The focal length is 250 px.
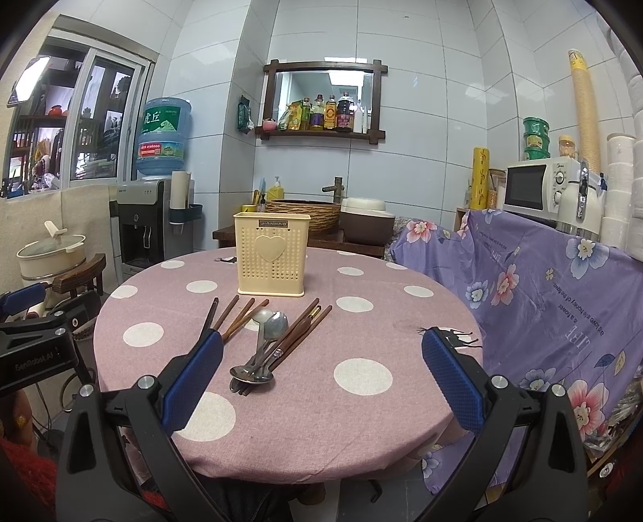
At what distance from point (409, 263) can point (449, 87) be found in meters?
1.229

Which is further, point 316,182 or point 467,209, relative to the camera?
point 316,182

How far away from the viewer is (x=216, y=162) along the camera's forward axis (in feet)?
3.527

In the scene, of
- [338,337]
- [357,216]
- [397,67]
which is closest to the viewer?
[338,337]

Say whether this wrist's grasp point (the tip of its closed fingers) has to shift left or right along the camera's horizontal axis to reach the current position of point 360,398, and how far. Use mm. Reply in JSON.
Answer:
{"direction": "right", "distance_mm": 41}

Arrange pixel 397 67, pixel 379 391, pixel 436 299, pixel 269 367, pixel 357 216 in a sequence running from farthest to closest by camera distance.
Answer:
pixel 397 67 > pixel 357 216 > pixel 436 299 > pixel 269 367 > pixel 379 391

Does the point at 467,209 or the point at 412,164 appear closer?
the point at 467,209

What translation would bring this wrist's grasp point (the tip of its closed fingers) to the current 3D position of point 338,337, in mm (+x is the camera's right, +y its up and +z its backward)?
(23, -80, -224)

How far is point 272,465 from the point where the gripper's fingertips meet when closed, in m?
0.140

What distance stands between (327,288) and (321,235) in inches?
23.73

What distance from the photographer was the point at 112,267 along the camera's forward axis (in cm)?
92.7

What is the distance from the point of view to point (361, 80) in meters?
1.230

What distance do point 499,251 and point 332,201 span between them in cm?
96.2

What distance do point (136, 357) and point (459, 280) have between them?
1.072m

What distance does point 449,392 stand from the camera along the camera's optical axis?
77 millimetres

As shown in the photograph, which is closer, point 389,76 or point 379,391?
point 379,391

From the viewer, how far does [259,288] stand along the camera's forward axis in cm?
47.4

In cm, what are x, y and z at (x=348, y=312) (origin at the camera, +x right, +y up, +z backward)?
(4.8, -9.4, -43.5)

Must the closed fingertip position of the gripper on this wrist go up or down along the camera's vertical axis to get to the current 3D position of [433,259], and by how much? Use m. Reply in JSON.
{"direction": "up", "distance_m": 0.037}

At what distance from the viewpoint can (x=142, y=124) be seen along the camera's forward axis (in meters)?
0.815

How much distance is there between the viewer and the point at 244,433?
6.98 inches

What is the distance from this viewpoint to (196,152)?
1072 millimetres

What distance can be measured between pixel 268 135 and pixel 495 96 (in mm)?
1473

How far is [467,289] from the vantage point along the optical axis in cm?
94.3

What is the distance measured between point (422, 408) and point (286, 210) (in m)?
0.961

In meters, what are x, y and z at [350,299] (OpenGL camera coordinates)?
(0.058, -0.081, -0.490)

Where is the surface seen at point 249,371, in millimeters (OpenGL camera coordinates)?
(-81, -126, -250)
